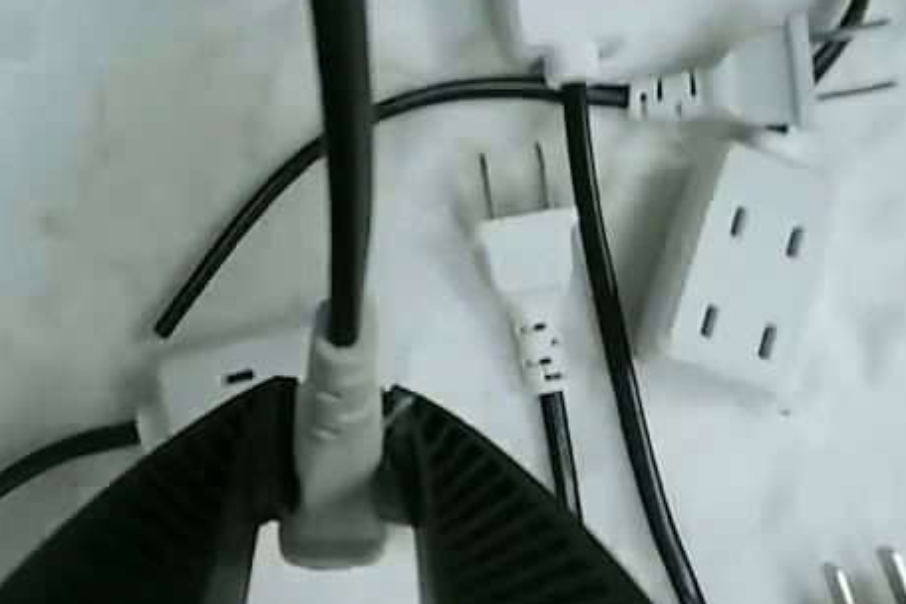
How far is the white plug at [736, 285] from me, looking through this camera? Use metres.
about 0.185 metres
